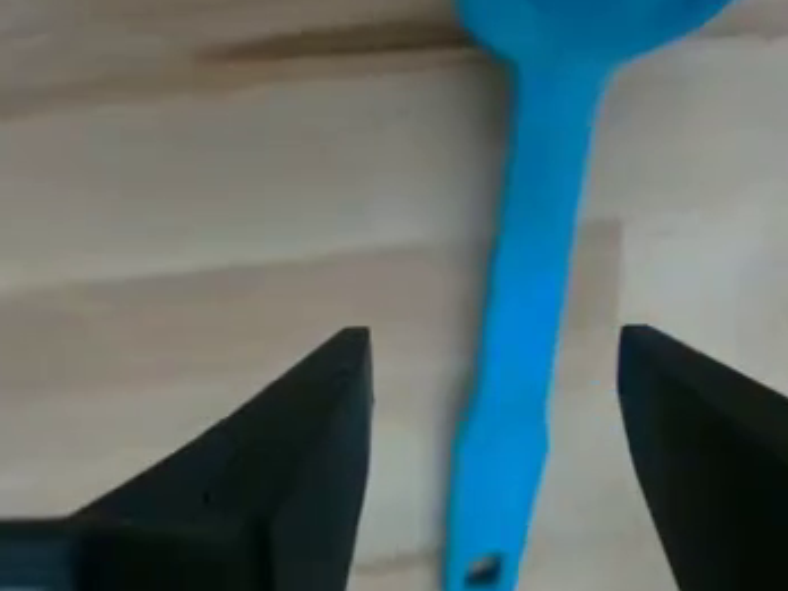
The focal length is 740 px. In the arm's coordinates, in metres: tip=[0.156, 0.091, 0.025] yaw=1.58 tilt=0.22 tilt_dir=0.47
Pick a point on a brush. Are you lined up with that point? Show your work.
Brush: pixel (560, 155)
Going straight down, the gripper lands at: (480, 237)
Offset right in the picture ~ 0.013 m
Offset up in the picture ~ 0.018 m
Picture right, in the arm's axes = (cos(yaw), sin(yaw)) = (cos(1.58), sin(1.58)) = (-0.009, 1.000)
Picture up, in the arm's axes = (-sin(yaw), cos(yaw)) = (-1.000, -0.009)
Move = offset right * picture right + offset up * picture up = 0.013 * (-0.009, 1.000) + 0.018 * (-1.000, -0.009) = (-0.018, 0.013) m
Target = tip + move = (0.156, 0.091) + (-0.018, 0.013) = (0.138, 0.104) m
Distance to move = sqrt((-0.018)**2 + 0.013**2) = 0.022 m
Lined up (within 0.02 m)? 0.022 >= 0.02, so no
